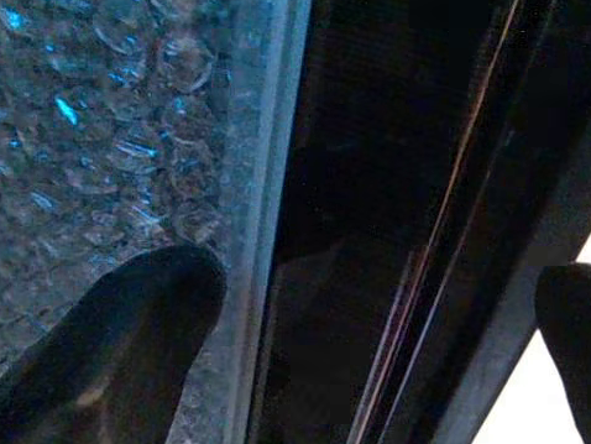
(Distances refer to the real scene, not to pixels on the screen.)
Work out how far point <388, 105> is from point <172, 46>.
Answer:
I'd say 4.0 cm.
Work out how far point <200, 272> is from point <272, 314>.
Answer:
I'd say 4.6 cm.
Work out how far point <262, 353> is from point <240, 212>.
Answer:
I'd say 5.8 cm.
Depth to point <388, 105>, please.
Answer:
I'd say 9.2 cm.
Estimate the distance from the camera to point <172, 46>.
Answer:
9.0 cm.
